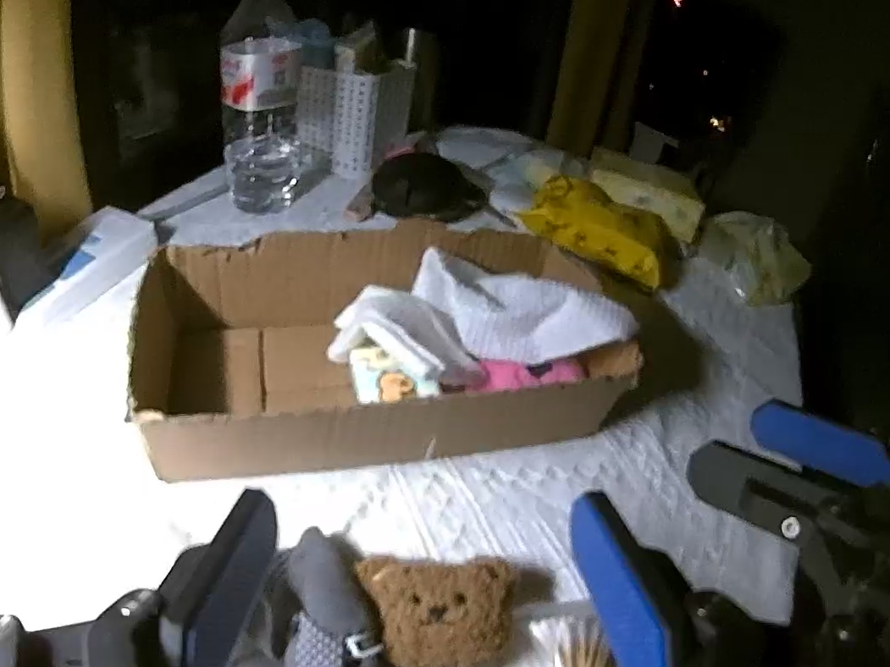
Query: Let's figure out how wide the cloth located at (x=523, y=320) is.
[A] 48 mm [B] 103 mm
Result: [A] 48 mm
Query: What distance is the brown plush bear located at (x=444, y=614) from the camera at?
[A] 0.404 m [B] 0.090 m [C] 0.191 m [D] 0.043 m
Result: [C] 0.191 m
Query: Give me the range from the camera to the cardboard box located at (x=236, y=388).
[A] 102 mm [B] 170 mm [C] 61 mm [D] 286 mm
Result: [D] 286 mm
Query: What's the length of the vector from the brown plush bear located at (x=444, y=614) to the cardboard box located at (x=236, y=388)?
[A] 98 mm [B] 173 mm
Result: [B] 173 mm
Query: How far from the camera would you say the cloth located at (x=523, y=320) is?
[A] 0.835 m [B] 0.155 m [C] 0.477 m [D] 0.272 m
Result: [D] 0.272 m
